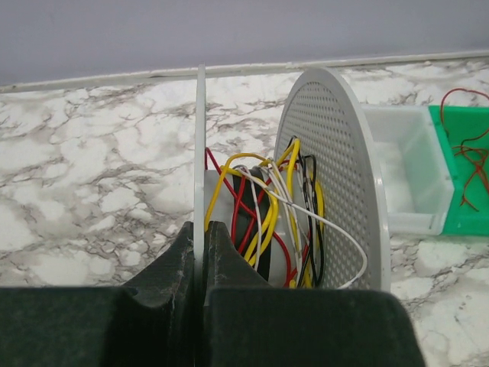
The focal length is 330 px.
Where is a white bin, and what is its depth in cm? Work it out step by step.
Pixel: (418, 185)
Edges: (398, 106), (427, 233)
Apparent size = √((427 - 398)² + (233 - 106)²) = 130 px
True size ≈ 18.4 cm
Distance = focal length · true size / apparent size = 330 · 18.4 / 130 = 46.7 cm
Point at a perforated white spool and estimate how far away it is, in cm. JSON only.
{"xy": [323, 118], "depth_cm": 16.4}
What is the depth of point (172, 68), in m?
0.65
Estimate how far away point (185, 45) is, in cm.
61.1
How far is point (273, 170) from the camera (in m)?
0.18
